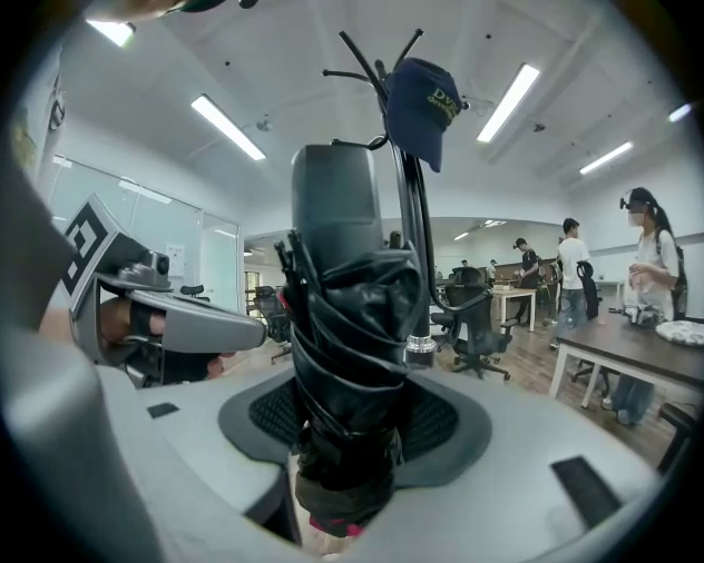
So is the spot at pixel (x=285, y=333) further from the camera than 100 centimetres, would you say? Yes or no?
yes
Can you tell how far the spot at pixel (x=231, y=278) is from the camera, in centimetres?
It's roughly 310.1 centimetres from the lens.
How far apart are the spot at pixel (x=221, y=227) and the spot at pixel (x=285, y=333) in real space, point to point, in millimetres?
approx 2537 millimetres
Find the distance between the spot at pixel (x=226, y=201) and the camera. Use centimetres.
Maybe 271.3 centimetres.
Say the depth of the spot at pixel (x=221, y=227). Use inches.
It's 108.4 inches away.
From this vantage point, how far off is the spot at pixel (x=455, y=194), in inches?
Its depth is about 107.8 inches.
